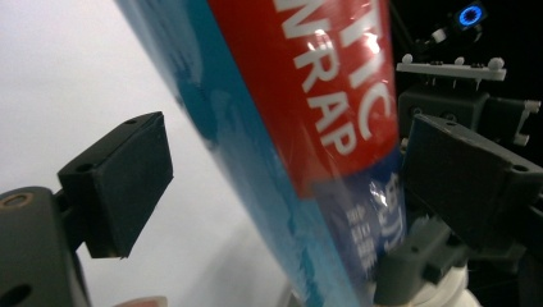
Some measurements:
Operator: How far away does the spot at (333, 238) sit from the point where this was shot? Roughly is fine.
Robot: Looks like 3 in.
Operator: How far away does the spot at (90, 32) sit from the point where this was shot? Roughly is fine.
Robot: Looks like 11 in.
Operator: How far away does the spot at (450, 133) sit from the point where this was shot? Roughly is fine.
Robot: Looks like 3 in.
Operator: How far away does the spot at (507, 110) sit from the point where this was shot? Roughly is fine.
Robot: Looks like 6 in.
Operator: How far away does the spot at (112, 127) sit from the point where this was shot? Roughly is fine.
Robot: Looks like 9 in.
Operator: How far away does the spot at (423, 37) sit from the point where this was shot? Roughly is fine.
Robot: Looks like 39 in.
